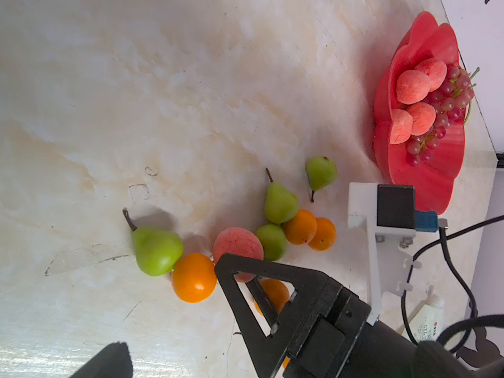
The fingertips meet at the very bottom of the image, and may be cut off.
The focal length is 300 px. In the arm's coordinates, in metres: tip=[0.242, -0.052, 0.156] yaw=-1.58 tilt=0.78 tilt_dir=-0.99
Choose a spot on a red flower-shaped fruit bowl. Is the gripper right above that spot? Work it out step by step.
Red flower-shaped fruit bowl: pixel (435, 188)
Spot straight below the gripper: (136, 264)
Gap right in the picture ≈ 0.431 m
Gap up in the picture ≈ 0.031 m
Picture right, in the arm's axes = (cos(yaw), sin(yaw)) = (cos(-1.58), sin(-1.58)) = (-0.009, -1.000)
Picture up, in the arm's axes = (-sin(yaw), cos(yaw)) = (1.000, -0.009)
Move = gap right · picture right + gap up · picture up = 0.431 · (-0.009, -1.000) + 0.031 · (1.000, -0.009) = (0.027, -0.431) m
Goal = tip + move = (0.242, -0.052) + (0.027, -0.431) = (0.269, -0.483) m
Length of the move = √(0.027² + (-0.431)²) = 0.432 m
Lined up (within 0.02 m)? 0.432 ≥ 0.02, so no
